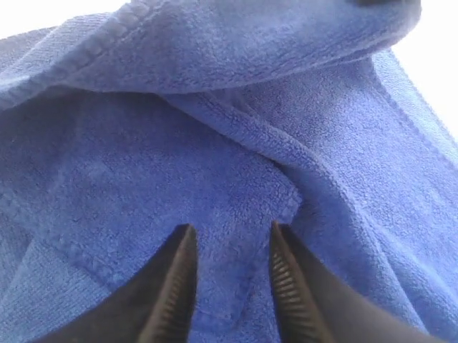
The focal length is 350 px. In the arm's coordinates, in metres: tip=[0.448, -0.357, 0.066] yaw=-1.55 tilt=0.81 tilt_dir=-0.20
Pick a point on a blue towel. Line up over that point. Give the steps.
Blue towel: pixel (225, 117)
Spot straight below the gripper: (210, 263)
Offset right in the image ~ 0.001 m
Offset up in the image ~ 0.064 m
Image right, in the arm's axes = (cos(yaw), sin(yaw)) = (cos(-1.55), sin(-1.55)) = (0.021, -1.000)
Image up, in the arm's axes = (-sin(yaw), cos(yaw)) = (1.000, 0.021)
Move = offset right * image right + offset up * image up = 0.001 * (0.021, -1.000) + 0.064 * (1.000, 0.021) = (0.064, 0.000) m
Goal = tip + move = (0.448, -0.357) + (0.064, 0.000) = (0.512, -0.357) m
Distance to move = sqrt(0.064**2 + 0.000**2) = 0.064 m
Lined up before moving (within 0.02 m)? 0.064 >= 0.02, so no
